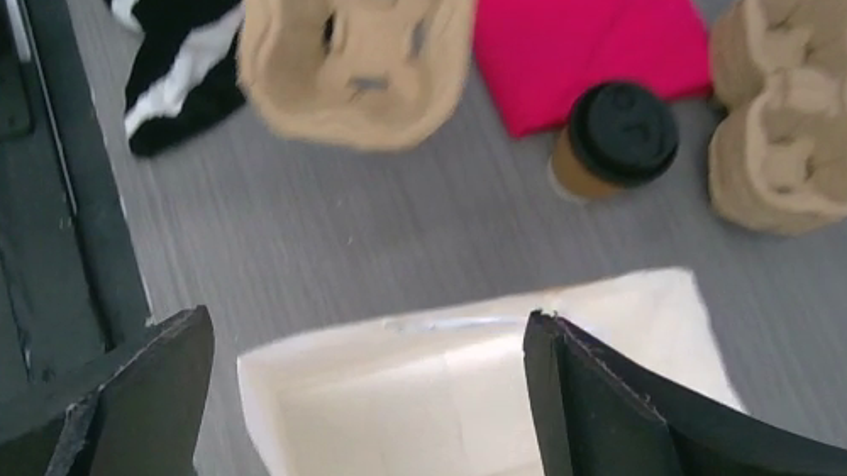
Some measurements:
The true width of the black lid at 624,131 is 8.4 cm.
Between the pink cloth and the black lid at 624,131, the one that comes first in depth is the black lid.
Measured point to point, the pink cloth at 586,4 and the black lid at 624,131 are 17.9 cm apart.
